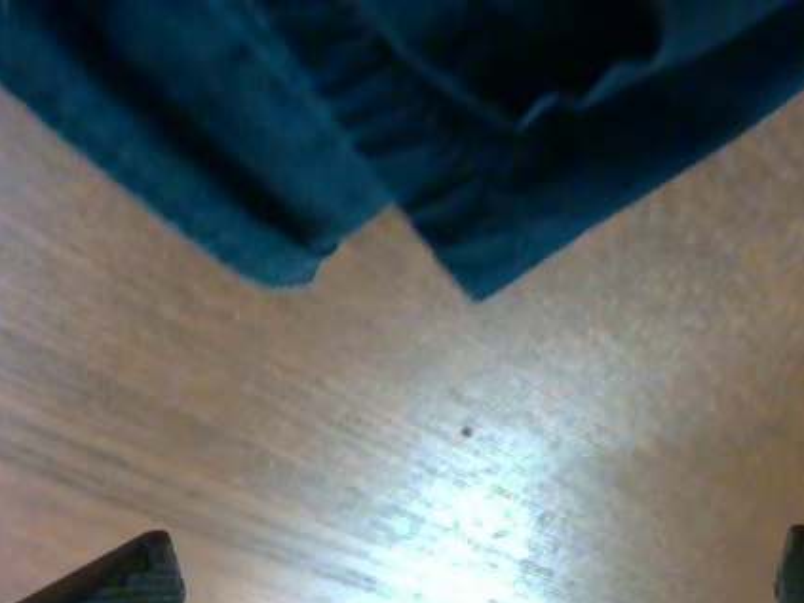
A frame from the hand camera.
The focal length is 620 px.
Test item: indicate whether the navy garment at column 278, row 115 is located left or right of the gripper. Use a full sentence.
To reach the navy garment, the hand has to go left.
Given the gripper's current pointing direction, how far ahead of the fingertips is the navy garment? Use a full sentence.
The forward offset of the navy garment from the gripper's fingertips along the gripper's pointing direction is 0.9 inches.
How far do you have to raise or lower the gripper, in its own frame, to point straight at the navy garment? Use a full sentence.
According to the wrist camera, the navy garment sits relative to the claw's center line at 2.5 inches up.
